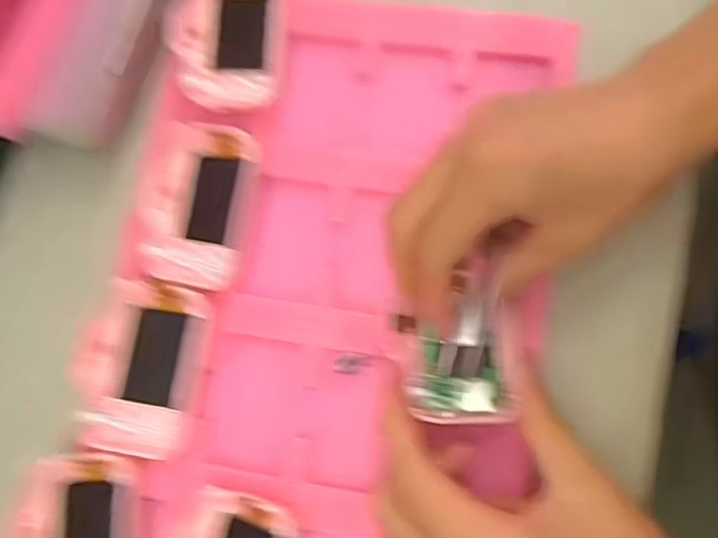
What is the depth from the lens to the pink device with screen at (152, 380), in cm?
33.3
